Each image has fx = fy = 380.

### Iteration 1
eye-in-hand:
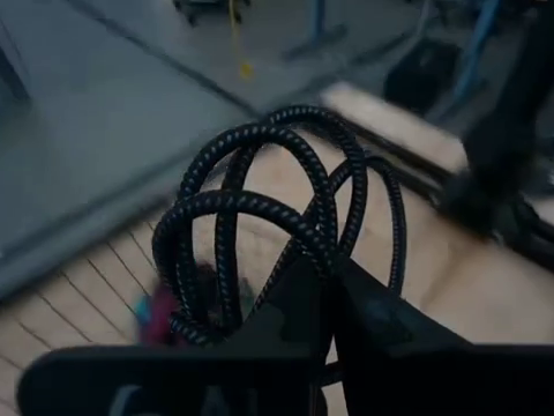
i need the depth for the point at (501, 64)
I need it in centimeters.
Roughly 263 centimetres
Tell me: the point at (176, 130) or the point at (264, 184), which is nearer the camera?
The point at (264, 184)

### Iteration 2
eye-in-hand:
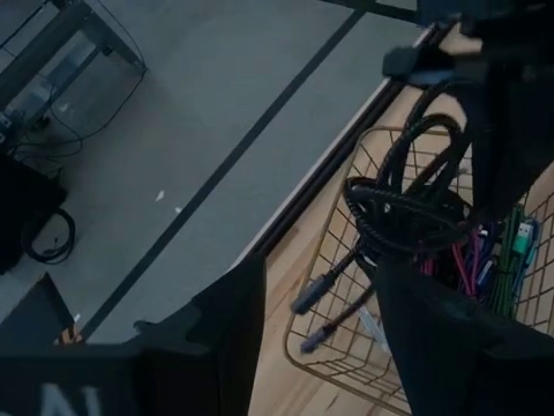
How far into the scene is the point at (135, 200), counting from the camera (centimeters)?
Roughly 204 centimetres

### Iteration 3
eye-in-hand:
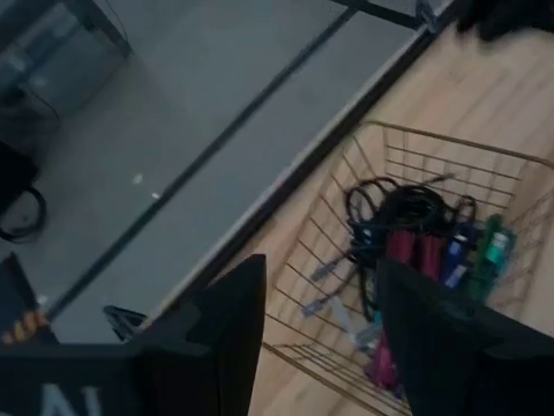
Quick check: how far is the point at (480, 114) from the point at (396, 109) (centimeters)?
Roughly 12 centimetres
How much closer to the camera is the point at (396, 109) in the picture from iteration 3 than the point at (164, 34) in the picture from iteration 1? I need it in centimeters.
250 centimetres
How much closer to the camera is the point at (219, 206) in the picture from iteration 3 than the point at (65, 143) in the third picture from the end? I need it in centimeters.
42 centimetres

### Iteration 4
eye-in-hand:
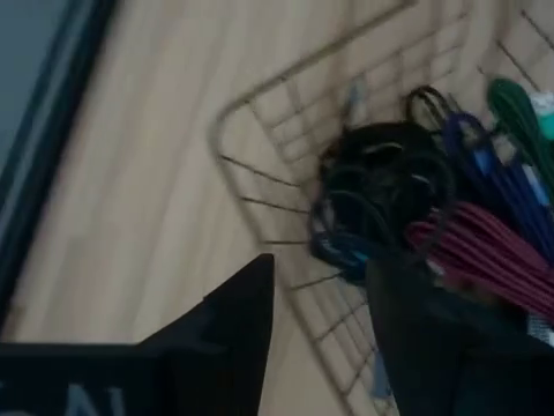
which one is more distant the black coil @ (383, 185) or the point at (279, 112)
The point at (279, 112)
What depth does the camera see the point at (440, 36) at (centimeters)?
Roughly 33 centimetres
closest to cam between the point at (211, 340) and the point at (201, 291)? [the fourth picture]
The point at (211, 340)
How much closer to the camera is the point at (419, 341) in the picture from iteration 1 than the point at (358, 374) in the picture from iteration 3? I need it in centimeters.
38 centimetres
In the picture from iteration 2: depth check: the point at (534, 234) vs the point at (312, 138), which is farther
The point at (312, 138)
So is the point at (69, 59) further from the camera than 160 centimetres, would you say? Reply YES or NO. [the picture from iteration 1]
YES
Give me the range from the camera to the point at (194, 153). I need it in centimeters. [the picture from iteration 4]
Roughly 36 centimetres
